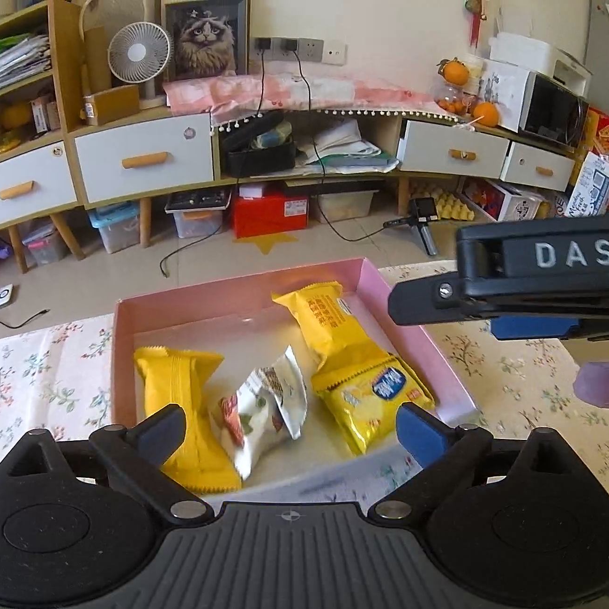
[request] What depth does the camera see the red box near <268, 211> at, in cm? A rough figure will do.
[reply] 102 cm
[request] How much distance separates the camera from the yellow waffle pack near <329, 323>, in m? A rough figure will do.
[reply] 0.29 m
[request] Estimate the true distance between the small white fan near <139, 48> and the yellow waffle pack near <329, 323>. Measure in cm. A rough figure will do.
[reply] 93 cm
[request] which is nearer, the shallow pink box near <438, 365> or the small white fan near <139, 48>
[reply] the shallow pink box
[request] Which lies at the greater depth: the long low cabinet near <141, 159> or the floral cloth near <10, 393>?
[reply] the long low cabinet
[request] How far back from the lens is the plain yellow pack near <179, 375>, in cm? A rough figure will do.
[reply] 24 cm
